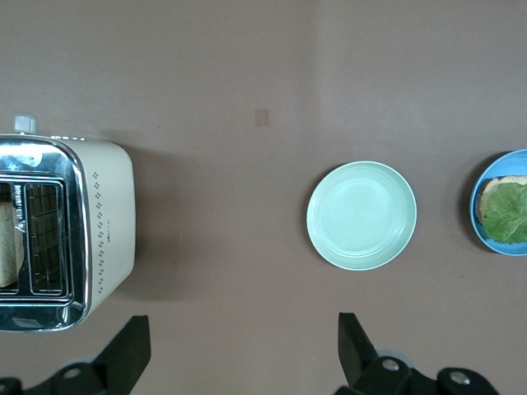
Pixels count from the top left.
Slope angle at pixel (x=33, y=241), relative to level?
51°

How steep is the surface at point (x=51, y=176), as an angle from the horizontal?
4°

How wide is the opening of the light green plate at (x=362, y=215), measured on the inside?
184 mm

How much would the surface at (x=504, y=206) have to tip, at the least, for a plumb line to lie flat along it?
74°

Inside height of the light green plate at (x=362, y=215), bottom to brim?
13 mm

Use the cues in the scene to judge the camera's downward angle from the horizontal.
82°

